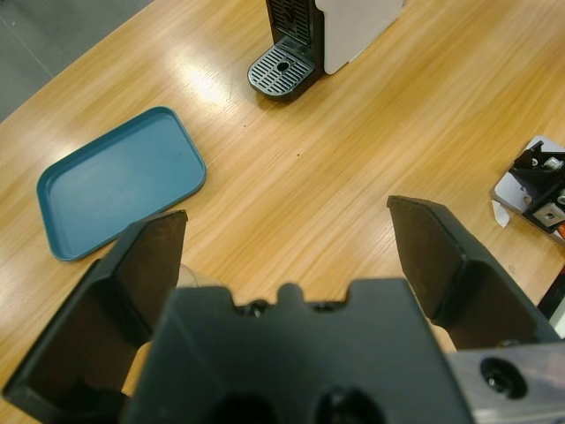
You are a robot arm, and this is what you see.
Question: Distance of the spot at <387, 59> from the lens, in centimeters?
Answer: Looking through the camera, the spot at <387, 59> is about 40.0 cm away.

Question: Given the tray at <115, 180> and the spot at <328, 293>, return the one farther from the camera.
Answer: Comparing the tray at <115, 180> with the spot at <328, 293>, the object at greater depth is the tray at <115, 180>.

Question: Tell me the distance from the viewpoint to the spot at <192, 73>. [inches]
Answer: Looking through the camera, the spot at <192, 73> is about 17.3 in away.

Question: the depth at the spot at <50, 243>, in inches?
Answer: In camera coordinates, the spot at <50, 243> has a depth of 14.2 in.

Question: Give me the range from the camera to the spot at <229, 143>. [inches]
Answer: Relative to the camera, the spot at <229, 143> sits at a depth of 15.3 in.

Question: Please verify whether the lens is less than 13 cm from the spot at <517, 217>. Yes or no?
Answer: no

